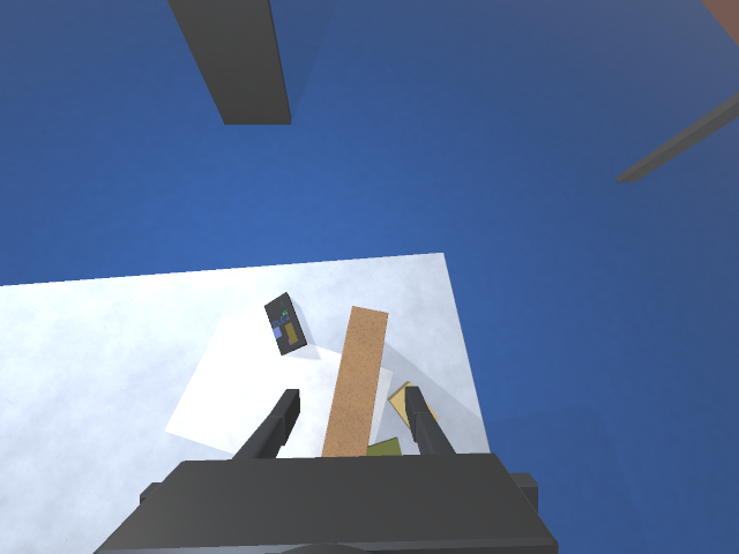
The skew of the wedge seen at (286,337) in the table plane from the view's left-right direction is 65°.
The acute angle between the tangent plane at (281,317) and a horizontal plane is 32°.
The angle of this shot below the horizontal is 70°.
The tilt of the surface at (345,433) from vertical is 90°.
